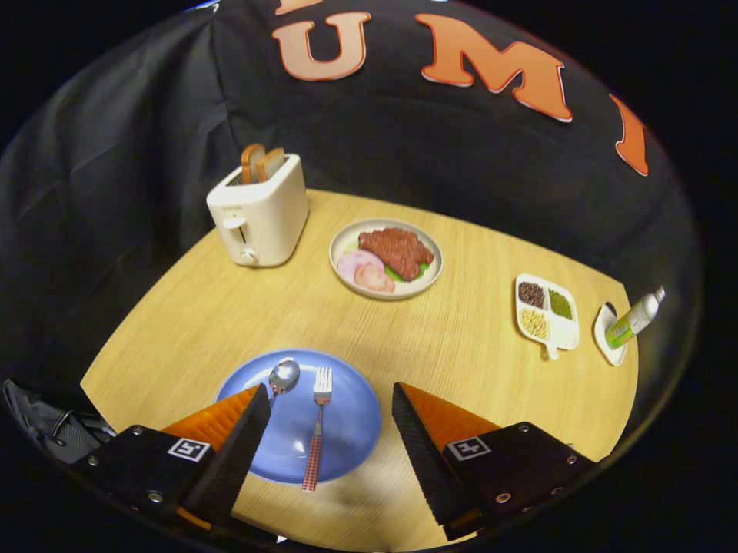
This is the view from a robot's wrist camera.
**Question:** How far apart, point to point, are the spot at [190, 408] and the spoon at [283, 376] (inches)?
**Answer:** Best guess: 6.3 in.

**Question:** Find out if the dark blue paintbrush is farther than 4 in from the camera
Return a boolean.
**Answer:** I can't spot any dark blue paintbrush.

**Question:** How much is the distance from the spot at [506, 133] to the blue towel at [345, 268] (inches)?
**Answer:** I can't answer that: there isn't a blue towel in the photo.

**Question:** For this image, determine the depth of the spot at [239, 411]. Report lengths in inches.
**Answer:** The spot at [239, 411] sits about 3.7 in away.

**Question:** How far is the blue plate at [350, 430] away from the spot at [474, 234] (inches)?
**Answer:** About 21.2 in.

